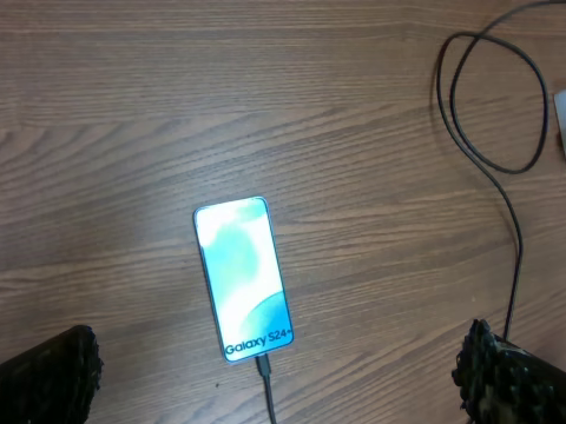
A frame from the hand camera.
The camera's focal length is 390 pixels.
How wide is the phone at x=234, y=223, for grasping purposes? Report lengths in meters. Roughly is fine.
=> about 0.07 m
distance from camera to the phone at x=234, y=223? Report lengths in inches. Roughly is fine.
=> about 15 in
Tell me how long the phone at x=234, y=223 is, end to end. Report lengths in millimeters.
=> about 157 mm
